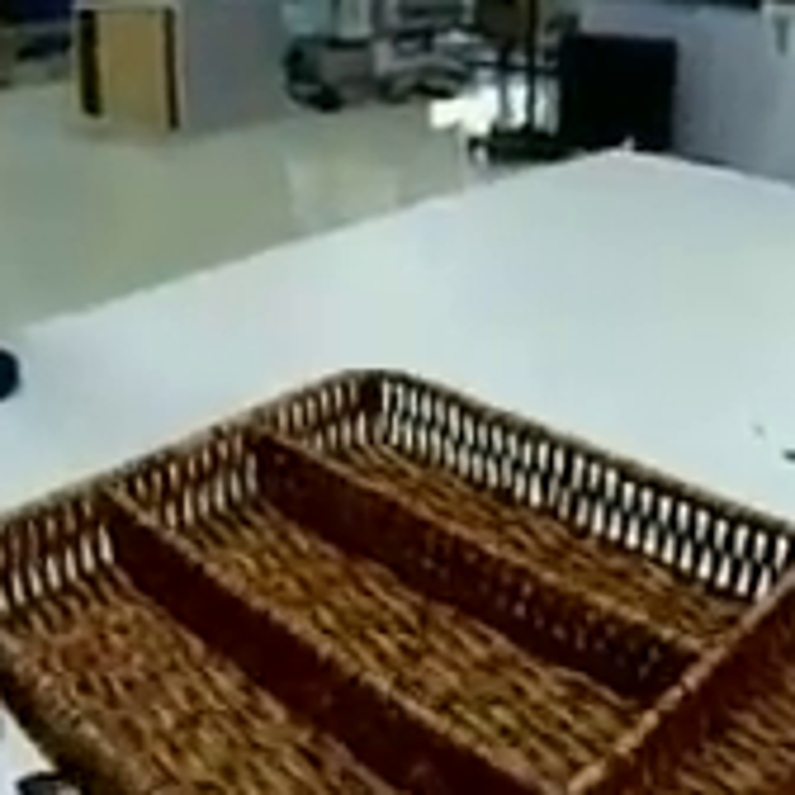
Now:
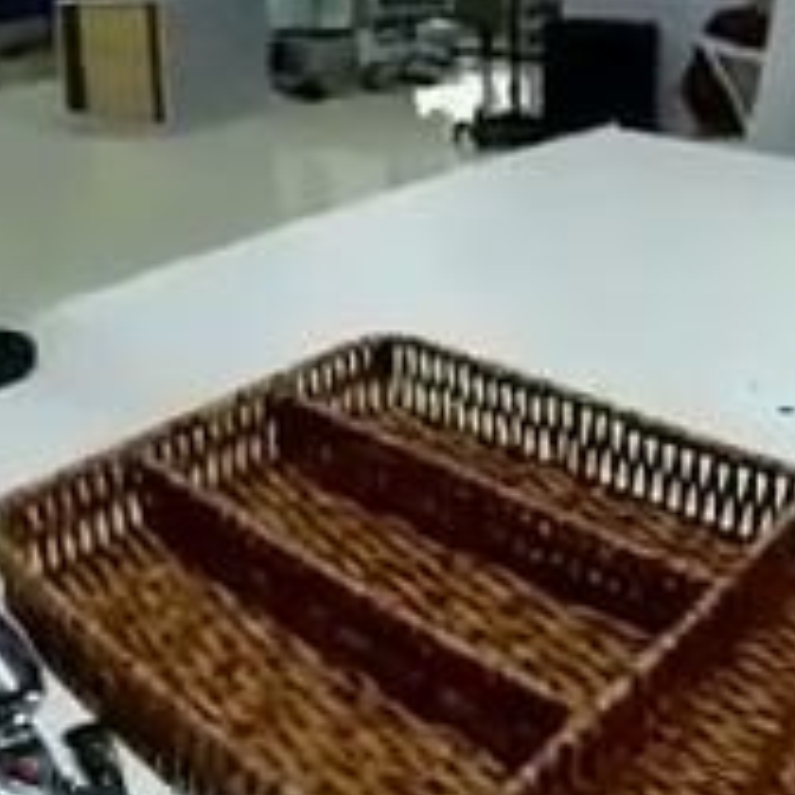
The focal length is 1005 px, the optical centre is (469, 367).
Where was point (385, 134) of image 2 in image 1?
[399, 147]
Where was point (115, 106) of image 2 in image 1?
[129, 111]
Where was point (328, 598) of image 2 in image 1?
[296, 654]
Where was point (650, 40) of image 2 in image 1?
[668, 57]
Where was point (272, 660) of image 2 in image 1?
[236, 715]
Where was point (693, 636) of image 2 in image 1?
[678, 711]
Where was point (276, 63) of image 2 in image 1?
[293, 72]
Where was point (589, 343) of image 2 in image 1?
[591, 379]
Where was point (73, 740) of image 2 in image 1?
[26, 790]
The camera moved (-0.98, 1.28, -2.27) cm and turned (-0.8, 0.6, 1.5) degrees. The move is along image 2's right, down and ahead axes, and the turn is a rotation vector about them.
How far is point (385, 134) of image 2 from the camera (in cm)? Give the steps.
Match in image 1: (399, 147)
Lens distortion: small
Corrected for the turn = (399, 147) rotated by (0.8, -0.6, -1.5) degrees = (382, 134)
Disparity in x = 382 - 385 = -3 px, too small to triangulate
Depth by eye ~ 485.2 cm
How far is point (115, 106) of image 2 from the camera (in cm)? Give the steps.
Match in image 1: (129, 111)
Lens distortion: too large to triangulate
Depth by eye ~ 518.1 cm
